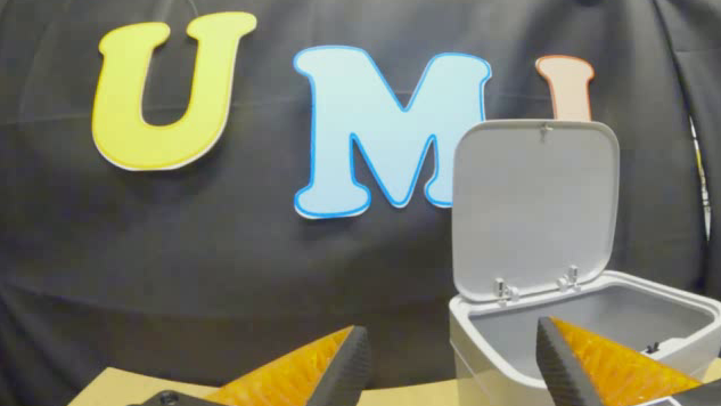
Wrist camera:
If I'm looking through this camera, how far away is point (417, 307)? About 64.3 centimeters
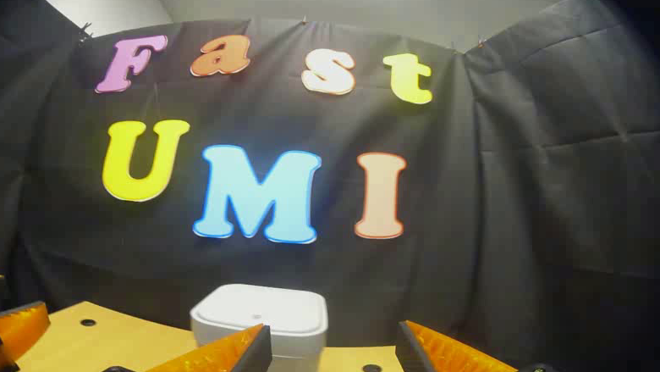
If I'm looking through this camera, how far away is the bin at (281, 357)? About 30.3 centimeters
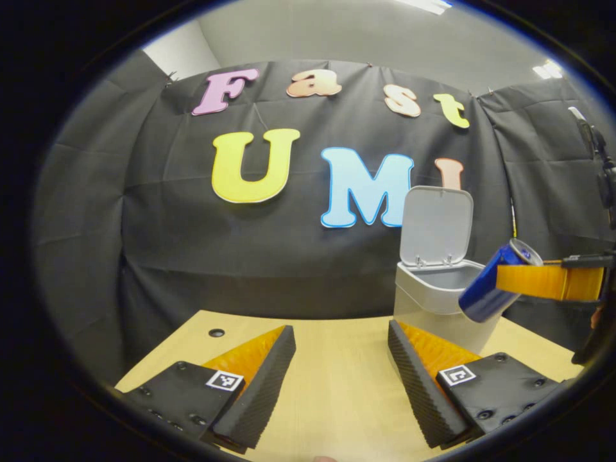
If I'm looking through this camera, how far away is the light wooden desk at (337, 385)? About 33.3 centimeters
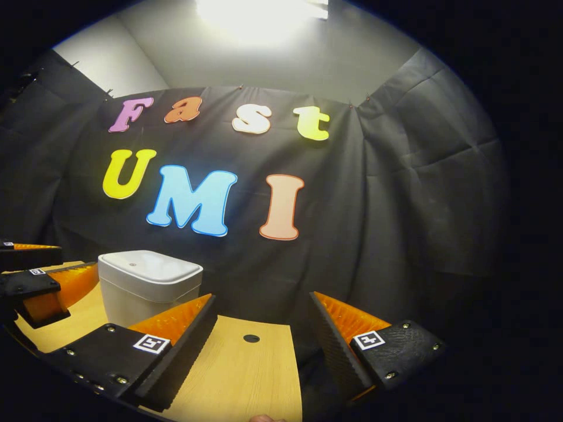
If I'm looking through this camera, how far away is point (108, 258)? About 25.6 centimeters
